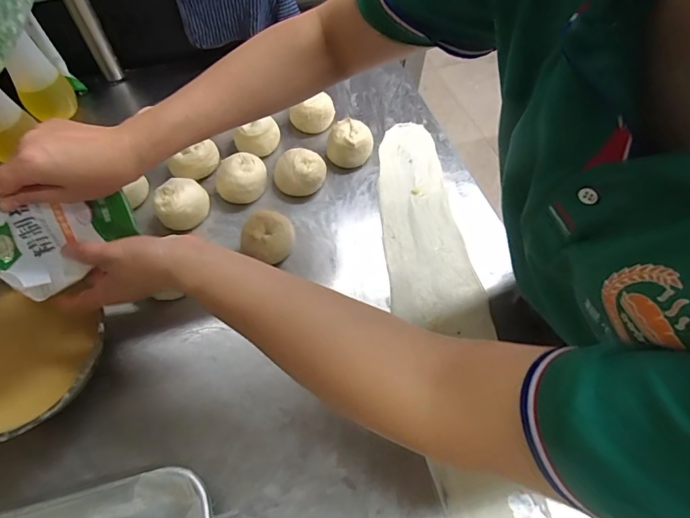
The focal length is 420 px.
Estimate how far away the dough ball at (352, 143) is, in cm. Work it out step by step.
Endpoints: (350, 117), (350, 169)
Actual size ≈ 7.8 cm
Size in the image = 169 − 117 = 52 px
Depth = focal length × actual size ÷ size in the image = 420 × 7.8 ÷ 52 = 63.0 cm
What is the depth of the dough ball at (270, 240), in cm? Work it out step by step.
Endpoints: (268, 210), (268, 264)
Actual size ≈ 6.8 cm
Size in the image = 264 − 210 = 54 px
Depth = focal length × actual size ÷ size in the image = 420 × 6.8 ÷ 54 = 52.9 cm
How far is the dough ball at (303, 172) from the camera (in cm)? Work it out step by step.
Endpoints: (273, 172), (326, 172)
Actual size ≈ 7.6 cm
Size in the image = 326 − 273 = 53 px
Depth = focal length × actual size ÷ size in the image = 420 × 7.6 ÷ 53 = 60.2 cm
